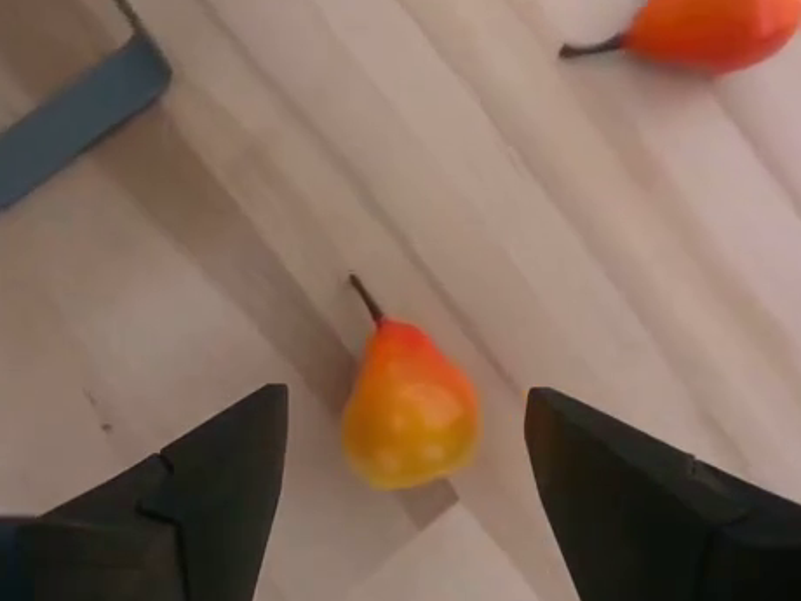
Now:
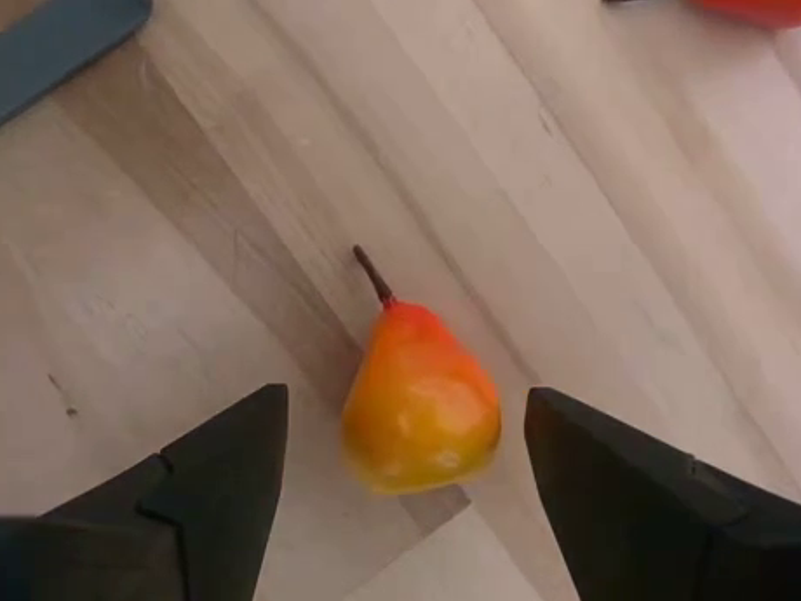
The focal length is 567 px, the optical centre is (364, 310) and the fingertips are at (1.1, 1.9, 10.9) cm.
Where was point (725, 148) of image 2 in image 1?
[672, 178]
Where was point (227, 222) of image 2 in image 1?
[238, 255]
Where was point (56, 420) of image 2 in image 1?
[91, 434]
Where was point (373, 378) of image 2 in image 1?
[369, 387]
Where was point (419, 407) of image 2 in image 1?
[410, 411]
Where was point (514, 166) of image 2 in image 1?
[487, 198]
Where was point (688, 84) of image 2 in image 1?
[638, 127]
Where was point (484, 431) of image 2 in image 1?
[464, 427]
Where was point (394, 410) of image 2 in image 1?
[388, 414]
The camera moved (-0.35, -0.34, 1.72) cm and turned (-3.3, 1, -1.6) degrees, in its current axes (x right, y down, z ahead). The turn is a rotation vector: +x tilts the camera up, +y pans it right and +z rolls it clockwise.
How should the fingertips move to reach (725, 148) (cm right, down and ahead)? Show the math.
Same point in image 1: (672, 178)
Lens distortion: small
With the camera's turn undone = (672, 178) rotated by (3.3, -1, 1.6) degrees = (668, 153)
Disparity in x = 668 − 725 = -57 px
Pixels from centre = 668 − 364 = 304 px
Depth = (focal length × move right − pixels from centre × move ahead) / disparity = (567 × (-0.35) − 304 × 1.72) / (-57) = (-198.45 − 522.88) / (-57) = -721.33 / (-57) = 12.7 cm
Right of the camera = (x − centre x) × depth / focal length = (725 − 364) × 12.7 / 567 = 8.1 cm
Down from the camera = (y − centre y) × depth / focal length = (148 − 310) × 12.7 / 567 = -3.6 cm
Offset = (right, down, depth) − fingertips = (8.1, -3.6, 12.7) − (1.1, 1.9, 10.9) = (7.0, -5.5, 1.8) cm
If I closed now, would that point be between the fingertips? no
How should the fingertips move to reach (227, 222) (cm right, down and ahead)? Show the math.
Same point in image 1: (238, 255)
Lens distortion: small
With the camera's turn undone = (238, 255) rotated by (3.3, -1, 1.6) degrees = (229, 218)
Disparity in y = 218 − 222 = -4 px, too small to triangulate
Depth by eye ≈ 12.2 cm
Right of the camera = (x − centre x) × depth / focal length = (227 − 364) × 12.2 / 567 = -2.9 cm
Down from the camera = (y − centre y) × depth / focal length = (222 − 310) × 12.2 / 567 = -1.9 cm
Offset = (right, down, depth) − fingertips = (-2.9, -1.9, 12.2) − (1.1, 1.9, 10.9) = (-4.0, -3.8, 1.3) cm
If I closed now, would that point be between the fingertips? no
